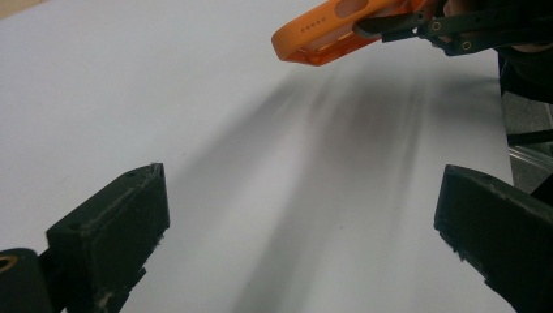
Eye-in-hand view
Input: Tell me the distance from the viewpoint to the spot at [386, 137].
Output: roughly 0.257 m
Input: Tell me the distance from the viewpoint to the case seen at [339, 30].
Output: roughly 0.183 m
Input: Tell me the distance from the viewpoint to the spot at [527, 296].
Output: roughly 0.063 m
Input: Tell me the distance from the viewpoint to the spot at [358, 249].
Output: roughly 0.189 m
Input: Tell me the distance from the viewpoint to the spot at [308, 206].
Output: roughly 0.202 m
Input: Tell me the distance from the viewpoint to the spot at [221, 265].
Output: roughly 0.169 m
